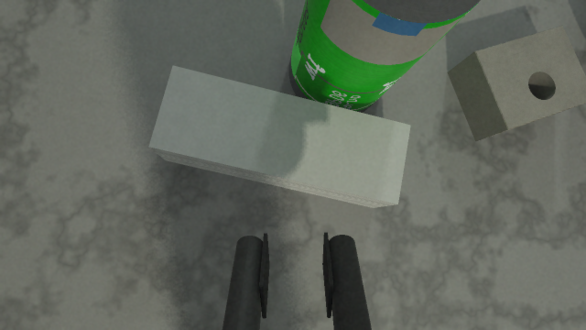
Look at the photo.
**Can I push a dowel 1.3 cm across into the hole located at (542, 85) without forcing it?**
Yes

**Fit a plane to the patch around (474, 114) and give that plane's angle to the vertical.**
~0°

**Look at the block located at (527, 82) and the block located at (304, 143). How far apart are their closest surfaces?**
~6.5 cm

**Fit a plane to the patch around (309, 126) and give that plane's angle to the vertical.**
~90°

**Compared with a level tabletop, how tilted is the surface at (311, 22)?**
~90°

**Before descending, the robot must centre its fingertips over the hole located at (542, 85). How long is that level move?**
~19.8 cm

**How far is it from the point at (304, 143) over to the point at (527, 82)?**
~15.5 cm

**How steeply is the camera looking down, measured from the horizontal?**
~78°

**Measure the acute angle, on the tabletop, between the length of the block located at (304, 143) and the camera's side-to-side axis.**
~12°

